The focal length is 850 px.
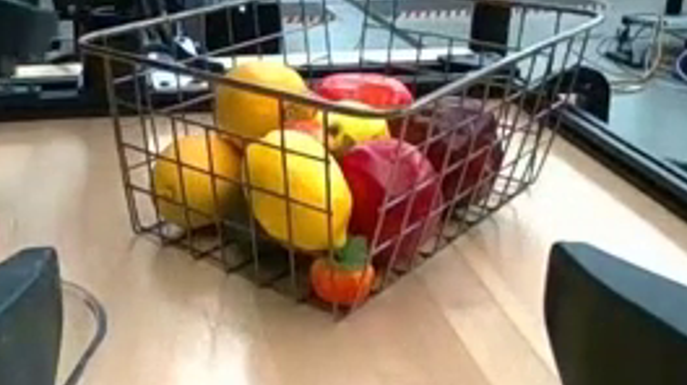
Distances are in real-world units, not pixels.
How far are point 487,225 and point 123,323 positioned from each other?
246 mm

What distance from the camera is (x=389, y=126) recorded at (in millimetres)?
467

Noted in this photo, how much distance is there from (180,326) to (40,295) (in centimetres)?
34.2

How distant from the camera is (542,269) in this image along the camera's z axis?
507 millimetres

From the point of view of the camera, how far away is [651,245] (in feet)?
1.78

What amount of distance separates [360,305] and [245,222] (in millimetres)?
91

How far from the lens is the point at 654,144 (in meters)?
3.34

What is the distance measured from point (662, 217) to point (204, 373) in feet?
1.09

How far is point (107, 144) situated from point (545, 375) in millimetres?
389

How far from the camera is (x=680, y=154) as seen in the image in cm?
324.8

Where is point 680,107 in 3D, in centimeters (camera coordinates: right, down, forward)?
(136.5, -35.5, 372.5)

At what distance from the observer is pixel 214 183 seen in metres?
0.49

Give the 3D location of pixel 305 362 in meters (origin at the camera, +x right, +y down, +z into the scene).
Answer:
(-0.019, 0.080, 0.406)

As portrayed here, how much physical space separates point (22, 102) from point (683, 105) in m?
3.49

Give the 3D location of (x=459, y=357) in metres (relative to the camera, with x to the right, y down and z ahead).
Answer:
(0.053, 0.078, 0.421)

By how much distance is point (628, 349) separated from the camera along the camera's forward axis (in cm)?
9.5

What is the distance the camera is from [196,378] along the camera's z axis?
38.8 centimetres

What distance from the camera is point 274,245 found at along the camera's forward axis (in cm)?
50.9
